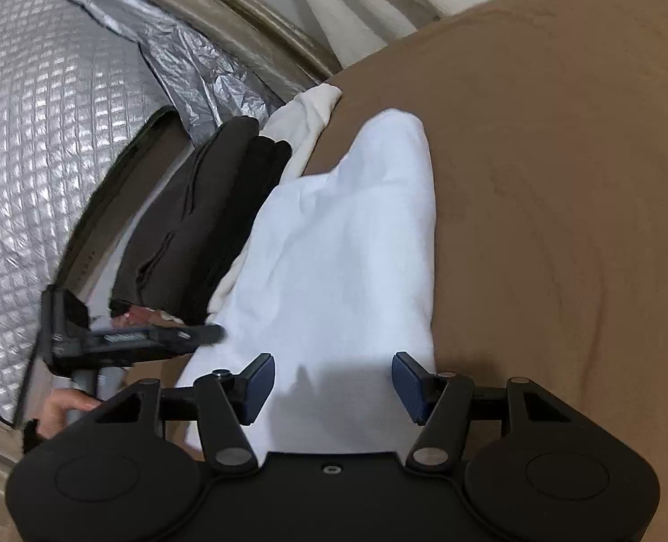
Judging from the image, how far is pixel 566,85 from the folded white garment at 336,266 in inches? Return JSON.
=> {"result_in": 10.3}
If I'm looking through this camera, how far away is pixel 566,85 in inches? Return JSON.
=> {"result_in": 8.2}
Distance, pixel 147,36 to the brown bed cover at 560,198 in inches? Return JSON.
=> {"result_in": 56.2}
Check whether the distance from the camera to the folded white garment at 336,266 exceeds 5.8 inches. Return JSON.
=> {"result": true}
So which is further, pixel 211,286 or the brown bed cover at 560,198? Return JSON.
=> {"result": "pixel 211,286"}
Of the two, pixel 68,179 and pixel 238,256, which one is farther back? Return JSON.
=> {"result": "pixel 68,179"}
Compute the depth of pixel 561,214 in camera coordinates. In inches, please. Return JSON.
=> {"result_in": 6.5}
